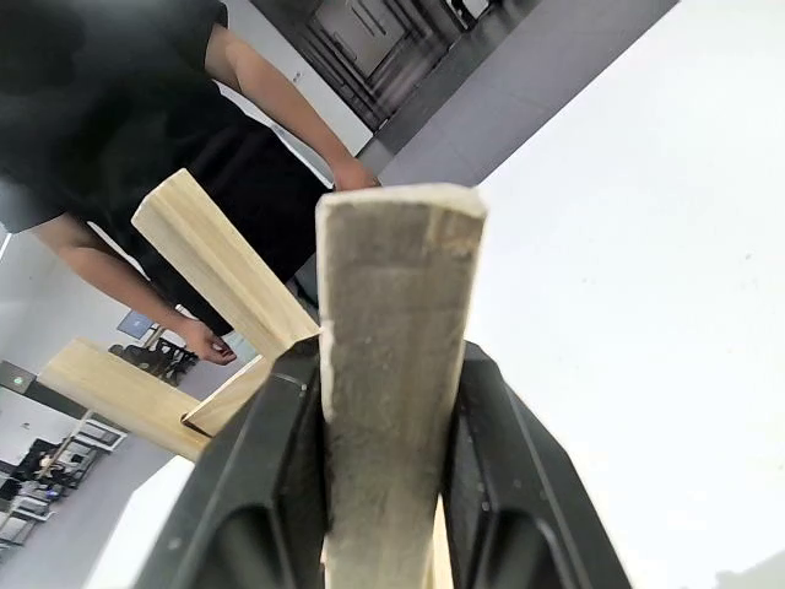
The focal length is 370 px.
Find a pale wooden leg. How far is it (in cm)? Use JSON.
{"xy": [399, 248], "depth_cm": 5.7}
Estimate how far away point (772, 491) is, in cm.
13.3
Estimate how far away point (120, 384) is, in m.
0.257
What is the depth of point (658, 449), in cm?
17.0
